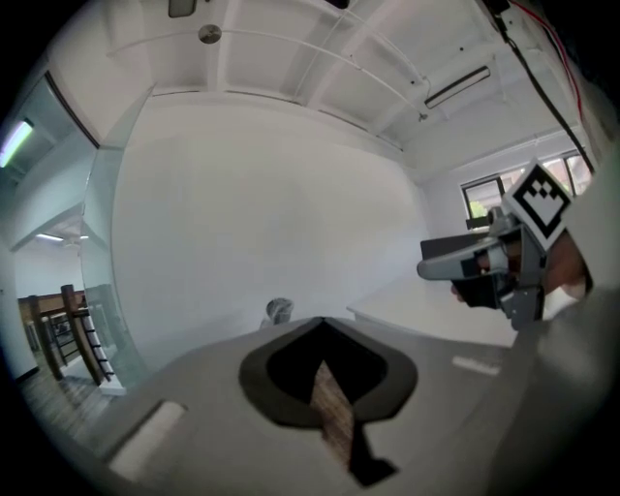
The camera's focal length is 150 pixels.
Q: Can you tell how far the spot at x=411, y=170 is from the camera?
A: 2.552 m
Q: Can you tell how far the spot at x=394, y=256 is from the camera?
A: 1.908 m
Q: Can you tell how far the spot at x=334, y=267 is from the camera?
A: 1.456 m
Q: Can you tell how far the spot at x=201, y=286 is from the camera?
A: 0.929 m
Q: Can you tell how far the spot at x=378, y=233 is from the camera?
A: 1.793 m
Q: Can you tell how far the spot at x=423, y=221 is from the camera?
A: 2.469 m
